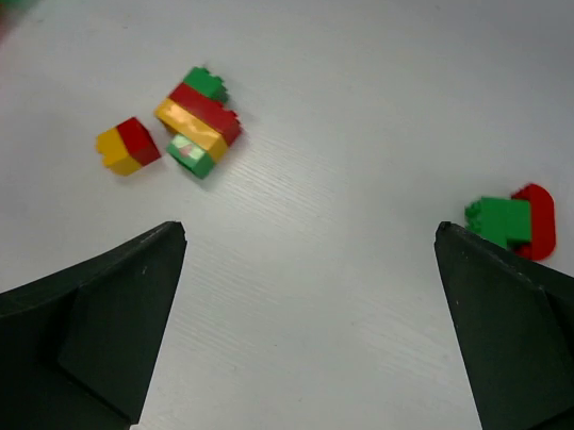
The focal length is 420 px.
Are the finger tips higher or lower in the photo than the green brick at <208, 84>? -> In the photo, the finger tips appear lower than the green brick at <208, 84>.
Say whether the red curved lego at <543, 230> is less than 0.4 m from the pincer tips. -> yes
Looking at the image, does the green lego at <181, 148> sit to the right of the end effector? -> no
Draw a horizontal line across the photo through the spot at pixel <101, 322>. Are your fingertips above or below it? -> In the photo, the fingertips are above the spot at pixel <101, 322>.
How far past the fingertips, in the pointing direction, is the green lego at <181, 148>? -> I'd say 16.2 cm.
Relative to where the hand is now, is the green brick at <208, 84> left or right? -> Going by the photo, left.
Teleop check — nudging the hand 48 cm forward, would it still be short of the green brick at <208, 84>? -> no
